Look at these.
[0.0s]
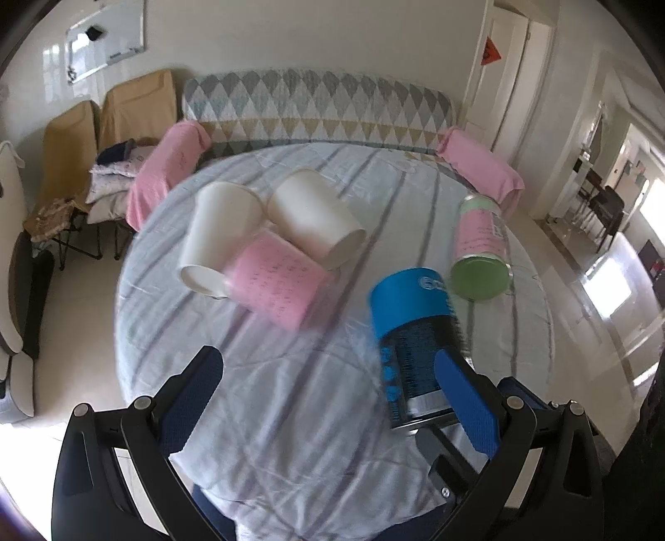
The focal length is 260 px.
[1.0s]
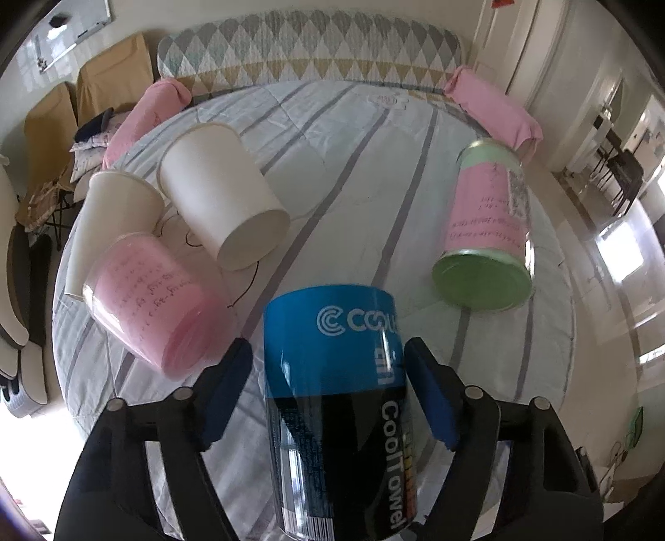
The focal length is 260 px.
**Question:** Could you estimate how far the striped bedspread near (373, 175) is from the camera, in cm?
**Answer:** approximately 20.6 centimeters

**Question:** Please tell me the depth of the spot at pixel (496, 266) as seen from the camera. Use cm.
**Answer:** approximately 11.0 centimeters

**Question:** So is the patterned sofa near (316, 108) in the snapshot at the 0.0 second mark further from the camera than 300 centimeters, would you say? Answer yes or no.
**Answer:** no

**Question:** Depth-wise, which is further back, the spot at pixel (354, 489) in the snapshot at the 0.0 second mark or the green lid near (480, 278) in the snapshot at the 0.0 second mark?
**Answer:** the green lid near (480, 278) in the snapshot at the 0.0 second mark

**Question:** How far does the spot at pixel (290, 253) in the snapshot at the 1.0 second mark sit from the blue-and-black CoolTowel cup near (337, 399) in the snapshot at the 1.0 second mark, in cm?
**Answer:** approximately 10.9 centimeters

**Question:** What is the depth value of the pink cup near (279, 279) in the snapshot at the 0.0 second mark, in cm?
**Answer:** approximately 16.9 centimeters

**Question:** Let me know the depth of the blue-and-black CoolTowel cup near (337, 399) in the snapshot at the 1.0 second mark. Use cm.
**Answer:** approximately 8.1 centimeters

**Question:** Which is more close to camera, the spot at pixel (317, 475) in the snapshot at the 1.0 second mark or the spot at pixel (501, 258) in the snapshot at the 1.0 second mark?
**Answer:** the spot at pixel (317, 475) in the snapshot at the 1.0 second mark

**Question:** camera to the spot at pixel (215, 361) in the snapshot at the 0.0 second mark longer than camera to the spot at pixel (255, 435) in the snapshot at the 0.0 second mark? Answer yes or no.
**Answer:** no

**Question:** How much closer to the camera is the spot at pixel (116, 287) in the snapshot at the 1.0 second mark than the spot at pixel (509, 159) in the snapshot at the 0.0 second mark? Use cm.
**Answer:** 173.9 centimeters

